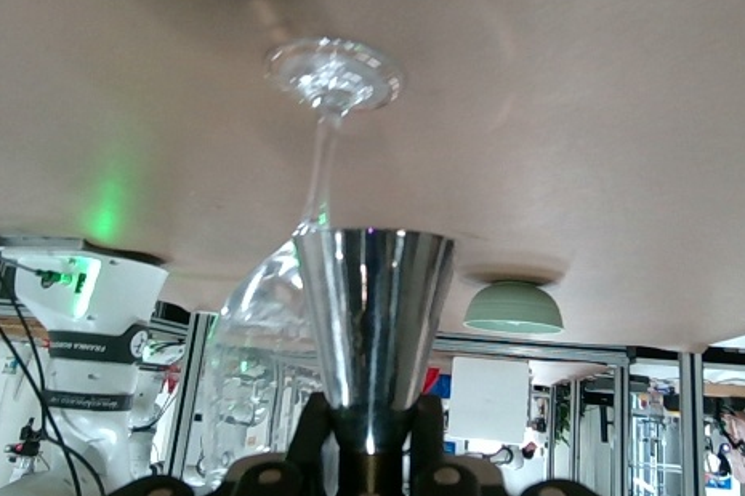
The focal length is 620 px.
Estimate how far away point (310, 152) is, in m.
0.43
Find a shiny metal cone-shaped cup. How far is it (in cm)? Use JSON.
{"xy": [377, 284], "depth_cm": 13.9}
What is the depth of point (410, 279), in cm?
14.1
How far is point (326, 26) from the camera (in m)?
0.28
